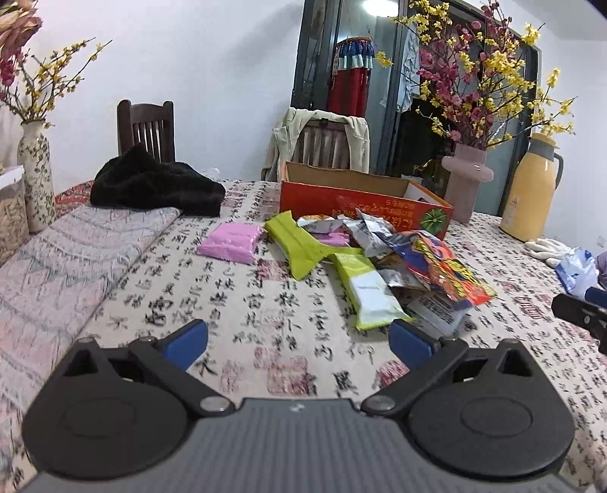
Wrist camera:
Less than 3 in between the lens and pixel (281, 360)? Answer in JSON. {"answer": false}
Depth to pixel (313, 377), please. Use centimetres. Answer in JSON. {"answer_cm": 20.2}
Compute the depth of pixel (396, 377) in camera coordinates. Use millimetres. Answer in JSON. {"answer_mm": 207}
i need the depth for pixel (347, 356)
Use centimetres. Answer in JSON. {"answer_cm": 22.6}
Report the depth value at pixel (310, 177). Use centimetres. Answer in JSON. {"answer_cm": 66.2}
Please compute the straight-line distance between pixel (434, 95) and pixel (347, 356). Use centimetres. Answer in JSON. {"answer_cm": 65.3}
